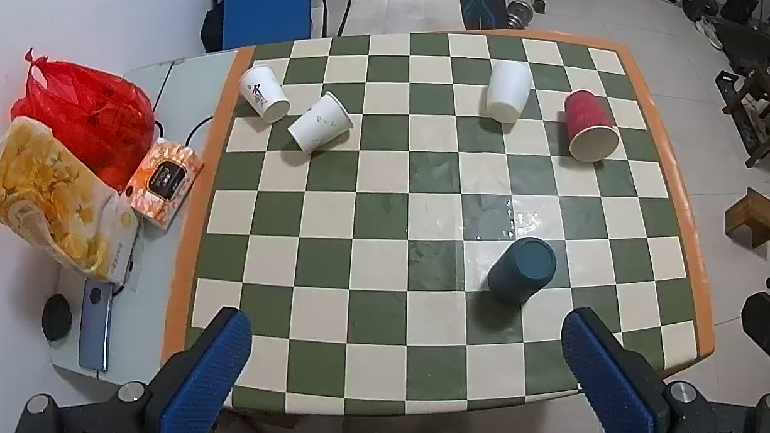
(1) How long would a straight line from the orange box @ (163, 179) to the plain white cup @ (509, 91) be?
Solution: Around 59.0cm
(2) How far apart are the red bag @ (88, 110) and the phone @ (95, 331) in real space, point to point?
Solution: Around 37.8cm
